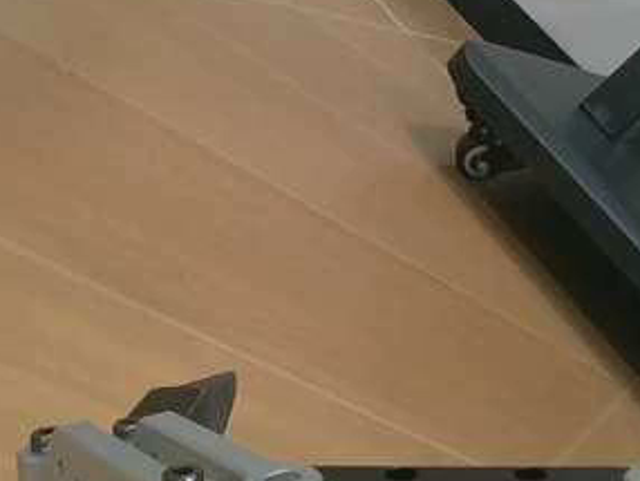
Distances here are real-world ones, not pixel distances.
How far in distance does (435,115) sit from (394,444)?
41.4 centimetres

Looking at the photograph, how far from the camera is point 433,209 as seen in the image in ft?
1.975

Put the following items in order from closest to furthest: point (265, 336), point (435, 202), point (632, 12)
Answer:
1. point (265, 336)
2. point (435, 202)
3. point (632, 12)

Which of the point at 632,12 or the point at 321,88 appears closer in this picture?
the point at 321,88

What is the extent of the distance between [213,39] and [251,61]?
30 mm

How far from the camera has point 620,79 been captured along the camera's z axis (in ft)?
2.255

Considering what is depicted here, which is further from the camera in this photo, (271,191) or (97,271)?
(271,191)

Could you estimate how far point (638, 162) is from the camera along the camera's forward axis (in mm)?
701

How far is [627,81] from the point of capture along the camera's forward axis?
0.683m

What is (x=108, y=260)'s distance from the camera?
0.365 metres

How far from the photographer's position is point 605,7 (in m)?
0.999

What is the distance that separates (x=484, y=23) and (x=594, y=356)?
598mm

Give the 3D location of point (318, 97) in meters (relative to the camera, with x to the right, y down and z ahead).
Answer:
(0.000, -0.102, 0.620)

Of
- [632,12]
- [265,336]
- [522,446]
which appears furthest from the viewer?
[632,12]

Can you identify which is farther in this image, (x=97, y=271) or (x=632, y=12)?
(x=632, y=12)

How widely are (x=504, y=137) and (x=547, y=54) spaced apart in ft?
1.559

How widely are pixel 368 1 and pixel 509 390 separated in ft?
1.682

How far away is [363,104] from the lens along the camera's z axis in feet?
2.176

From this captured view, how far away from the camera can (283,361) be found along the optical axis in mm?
386

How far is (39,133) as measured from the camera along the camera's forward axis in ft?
1.295

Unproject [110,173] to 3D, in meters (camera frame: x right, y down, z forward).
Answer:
(-0.094, -0.031, 0.406)

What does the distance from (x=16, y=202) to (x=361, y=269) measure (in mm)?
194

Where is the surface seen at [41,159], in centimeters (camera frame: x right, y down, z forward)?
(-11.8, -3.5, 38.3)
